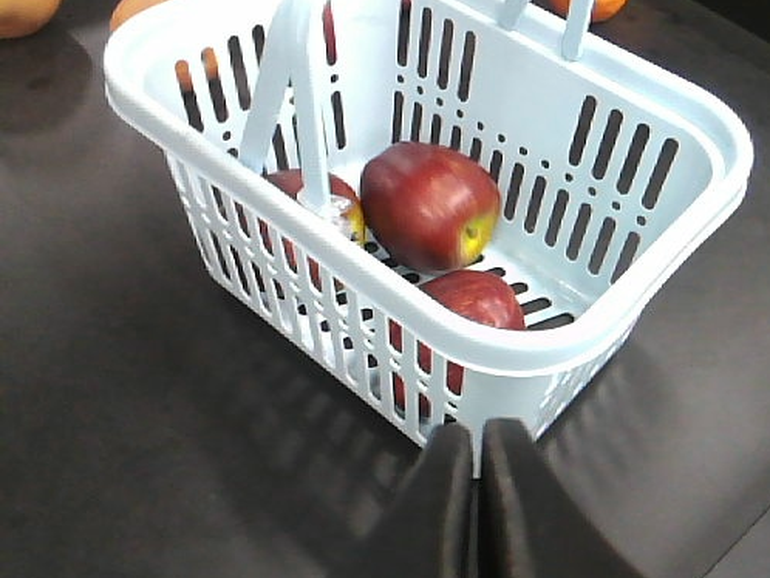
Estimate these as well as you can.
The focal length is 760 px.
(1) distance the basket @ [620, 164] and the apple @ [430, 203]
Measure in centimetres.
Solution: 10.7 centimetres
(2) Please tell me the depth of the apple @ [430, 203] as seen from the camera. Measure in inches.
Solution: 17.0 inches
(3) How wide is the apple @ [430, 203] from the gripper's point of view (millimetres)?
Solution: 83 millimetres
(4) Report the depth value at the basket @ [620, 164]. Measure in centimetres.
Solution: 40.7 centimetres
